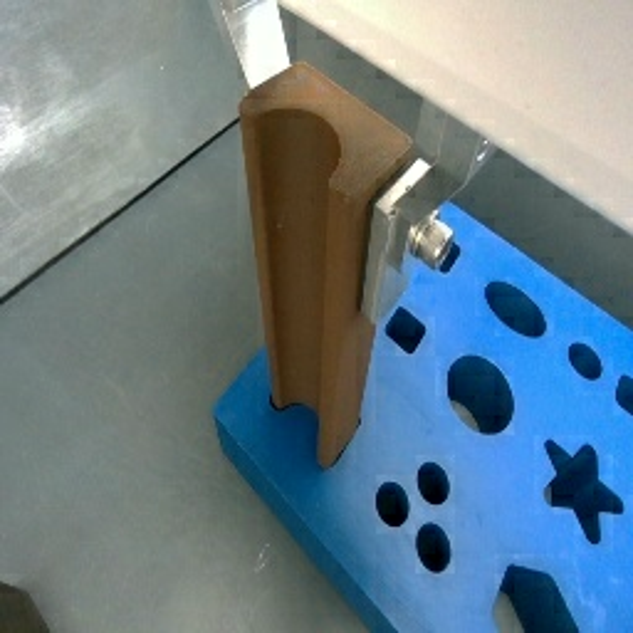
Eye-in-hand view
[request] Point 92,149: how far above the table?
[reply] 3.6 cm
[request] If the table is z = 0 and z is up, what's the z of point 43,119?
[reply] 6.0 cm
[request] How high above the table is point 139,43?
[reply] 6.8 cm
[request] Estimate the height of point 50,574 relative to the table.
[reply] 0.0 cm
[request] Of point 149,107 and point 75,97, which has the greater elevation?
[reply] Point 75,97
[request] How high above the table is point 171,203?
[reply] 0.0 cm
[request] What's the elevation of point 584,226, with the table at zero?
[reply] 4.2 cm
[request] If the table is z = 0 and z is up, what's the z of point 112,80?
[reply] 5.9 cm
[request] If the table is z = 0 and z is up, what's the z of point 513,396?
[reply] 5.0 cm
